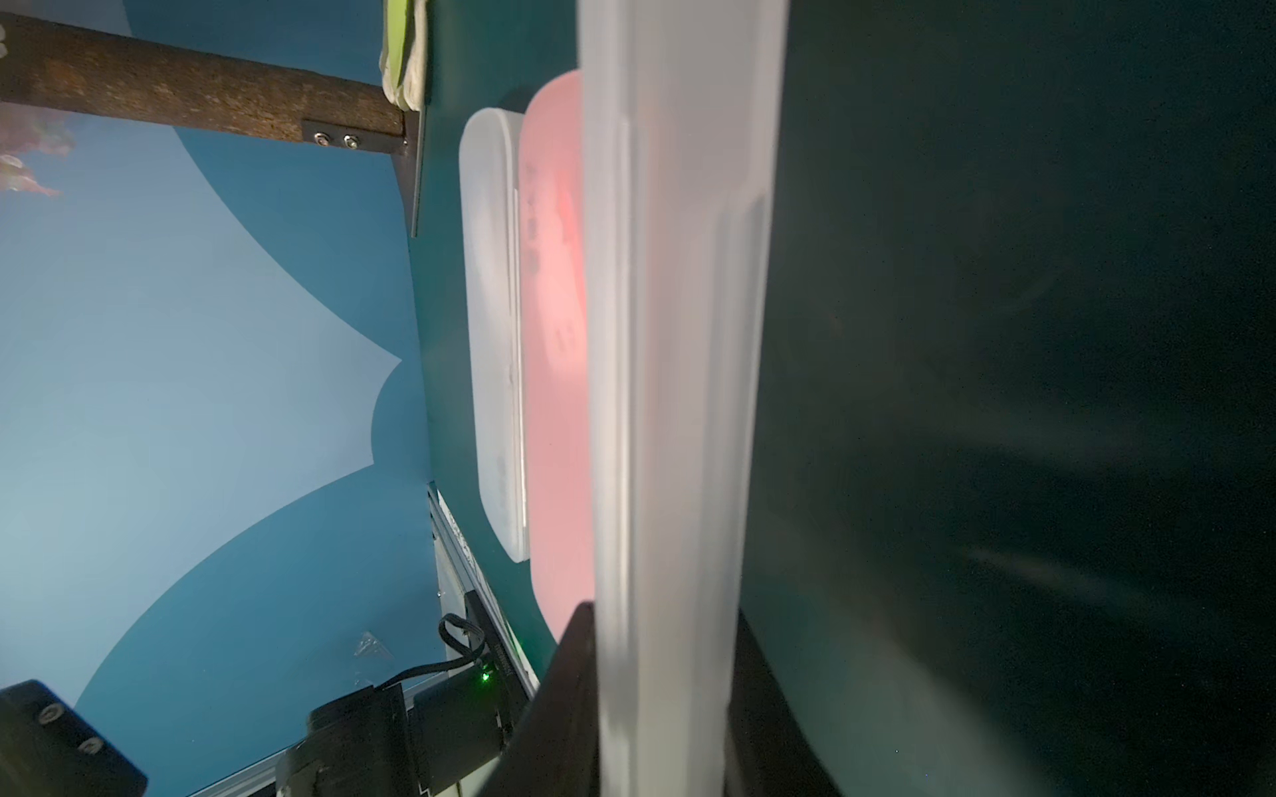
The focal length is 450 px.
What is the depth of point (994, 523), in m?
0.07
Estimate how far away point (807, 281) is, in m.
0.09
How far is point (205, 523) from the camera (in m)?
0.48
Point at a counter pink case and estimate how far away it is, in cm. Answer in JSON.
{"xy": [555, 379], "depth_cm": 17.1}
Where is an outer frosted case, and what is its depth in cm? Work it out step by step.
Pixel: (490, 310)
Edge pixels: (490, 108), (496, 536)
Span in pixels = √((496 − 490)² + (536 − 108)²) = 428 px
True span ≈ 20.4 cm
Distance from the camera = focal length × true span / span in pixels = 450 × 20.4 / 428 = 21.4 cm
